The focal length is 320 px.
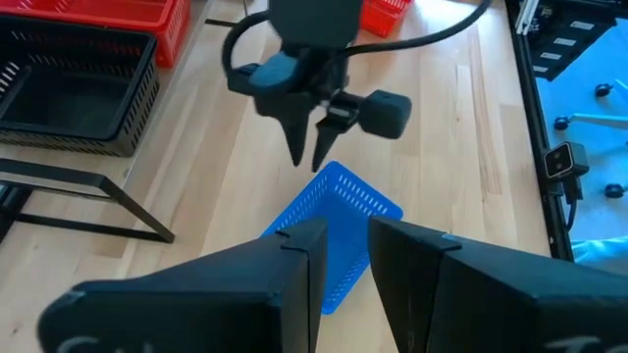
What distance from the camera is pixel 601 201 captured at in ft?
4.006

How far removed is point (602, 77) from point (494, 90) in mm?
1335

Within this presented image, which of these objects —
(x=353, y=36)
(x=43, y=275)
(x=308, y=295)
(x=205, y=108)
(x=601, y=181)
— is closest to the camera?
(x=308, y=295)

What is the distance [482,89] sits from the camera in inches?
23.74

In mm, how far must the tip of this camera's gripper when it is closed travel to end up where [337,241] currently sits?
325

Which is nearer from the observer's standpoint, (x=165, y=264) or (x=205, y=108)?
(x=165, y=264)

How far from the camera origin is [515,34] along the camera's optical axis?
682 millimetres

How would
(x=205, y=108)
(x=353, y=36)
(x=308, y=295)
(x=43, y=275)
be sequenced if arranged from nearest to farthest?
(x=308, y=295) → (x=353, y=36) → (x=43, y=275) → (x=205, y=108)

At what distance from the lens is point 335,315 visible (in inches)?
15.27

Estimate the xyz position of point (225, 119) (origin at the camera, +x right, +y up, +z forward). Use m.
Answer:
(-0.146, 0.098, 0.507)

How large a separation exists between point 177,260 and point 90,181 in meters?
0.187

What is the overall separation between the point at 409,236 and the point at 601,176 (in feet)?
5.432

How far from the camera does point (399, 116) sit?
30.7cm

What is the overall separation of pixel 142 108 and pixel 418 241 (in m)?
0.293

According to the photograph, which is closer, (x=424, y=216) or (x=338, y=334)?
(x=338, y=334)

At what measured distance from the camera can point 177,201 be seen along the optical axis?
43.6 centimetres

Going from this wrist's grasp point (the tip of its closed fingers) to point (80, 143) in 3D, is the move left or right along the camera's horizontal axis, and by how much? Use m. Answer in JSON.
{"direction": "left", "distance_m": 0.200}

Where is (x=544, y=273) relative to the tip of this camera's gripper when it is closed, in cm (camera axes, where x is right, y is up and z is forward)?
(2.7, 0.4, -5.9)

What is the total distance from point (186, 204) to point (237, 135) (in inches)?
5.16

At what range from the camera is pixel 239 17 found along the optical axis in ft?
2.071

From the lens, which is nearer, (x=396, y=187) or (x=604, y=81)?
(x=396, y=187)

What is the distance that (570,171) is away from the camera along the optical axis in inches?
17.76

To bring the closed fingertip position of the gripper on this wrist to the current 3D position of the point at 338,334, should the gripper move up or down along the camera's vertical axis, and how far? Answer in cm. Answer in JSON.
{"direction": "down", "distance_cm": 16.5}

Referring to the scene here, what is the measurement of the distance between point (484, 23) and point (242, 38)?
1.763ft

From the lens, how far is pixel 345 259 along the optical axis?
0.416m

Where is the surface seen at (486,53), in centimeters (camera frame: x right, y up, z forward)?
(35.4, 26.5, 65.7)

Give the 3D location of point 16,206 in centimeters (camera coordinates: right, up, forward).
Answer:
(-39.0, -3.4, 40.7)
